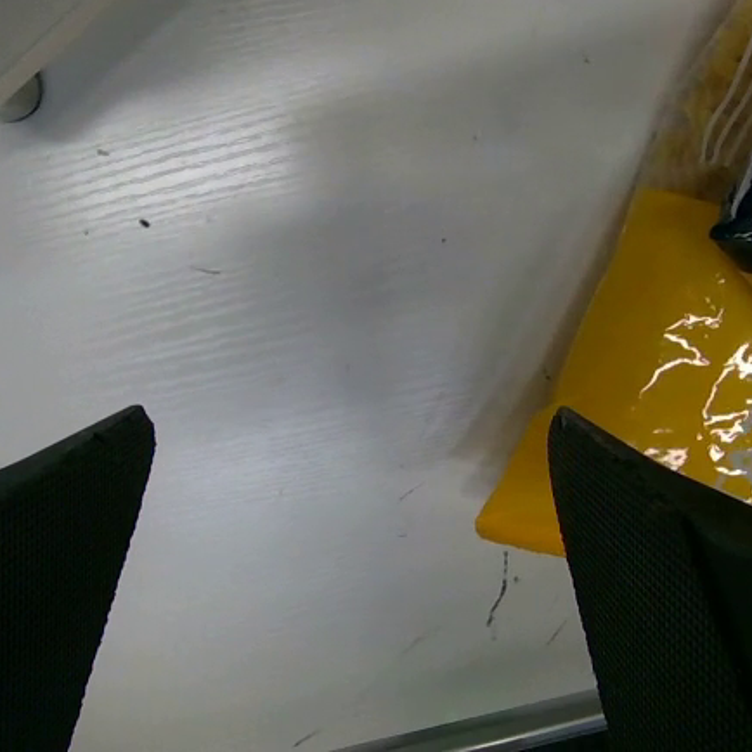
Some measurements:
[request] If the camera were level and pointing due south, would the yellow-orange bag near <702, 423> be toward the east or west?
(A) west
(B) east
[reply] A
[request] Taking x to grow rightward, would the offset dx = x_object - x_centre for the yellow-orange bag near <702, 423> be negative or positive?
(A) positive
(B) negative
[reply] A
